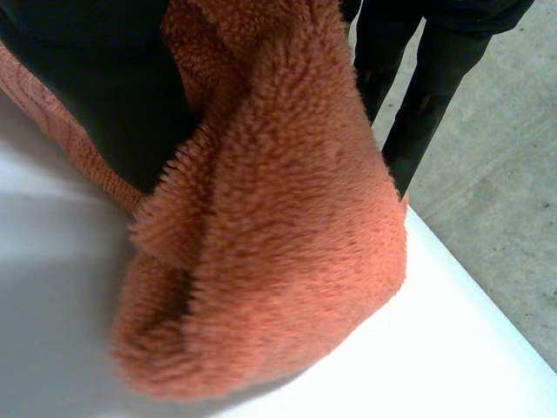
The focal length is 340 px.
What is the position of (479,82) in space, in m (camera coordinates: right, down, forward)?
(0.349, -0.212, 0.582)

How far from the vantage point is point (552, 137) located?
51.5cm

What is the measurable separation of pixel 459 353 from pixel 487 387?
0.093ft

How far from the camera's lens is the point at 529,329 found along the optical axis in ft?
1.672

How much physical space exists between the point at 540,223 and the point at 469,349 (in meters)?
0.343

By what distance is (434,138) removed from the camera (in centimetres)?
61.7

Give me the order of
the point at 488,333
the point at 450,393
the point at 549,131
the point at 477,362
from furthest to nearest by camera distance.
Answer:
1. the point at 549,131
2. the point at 488,333
3. the point at 477,362
4. the point at 450,393

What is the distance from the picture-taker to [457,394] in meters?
0.212

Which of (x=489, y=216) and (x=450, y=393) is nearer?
(x=450, y=393)

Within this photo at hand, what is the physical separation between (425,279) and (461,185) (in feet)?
1.055

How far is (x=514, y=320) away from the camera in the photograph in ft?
1.708

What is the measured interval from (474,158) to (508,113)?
0.085m

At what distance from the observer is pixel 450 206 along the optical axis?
1.940 feet

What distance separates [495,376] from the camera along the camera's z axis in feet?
0.931

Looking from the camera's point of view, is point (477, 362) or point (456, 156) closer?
point (477, 362)

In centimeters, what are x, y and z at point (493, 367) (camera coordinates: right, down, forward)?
(19.0, 14.0, 29.5)

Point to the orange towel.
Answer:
(287, 219)

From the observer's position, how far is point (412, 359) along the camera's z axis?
0.668 ft
